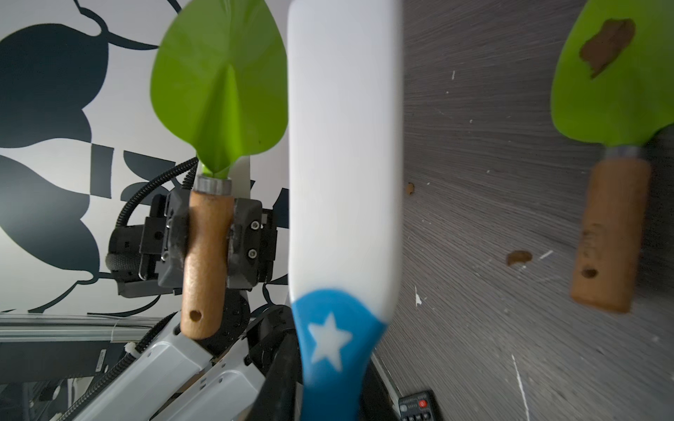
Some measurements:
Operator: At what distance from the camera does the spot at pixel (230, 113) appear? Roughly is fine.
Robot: 0.12 meters or so.
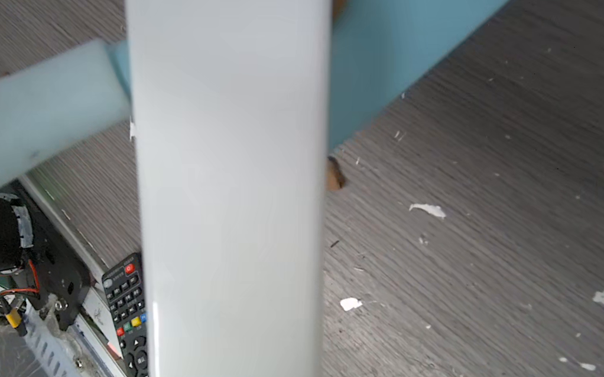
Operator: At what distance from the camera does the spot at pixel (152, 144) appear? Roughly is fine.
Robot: 0.07 meters or so.
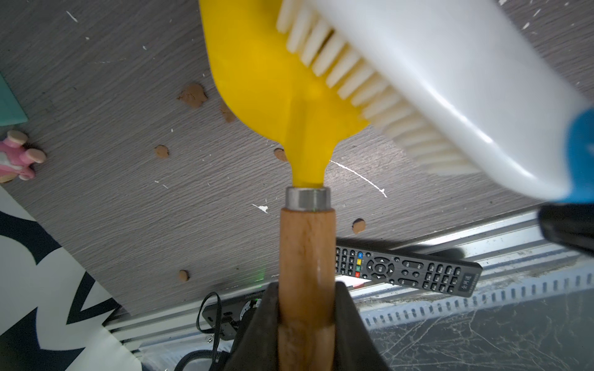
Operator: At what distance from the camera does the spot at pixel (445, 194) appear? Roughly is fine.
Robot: 0.22 meters or so.
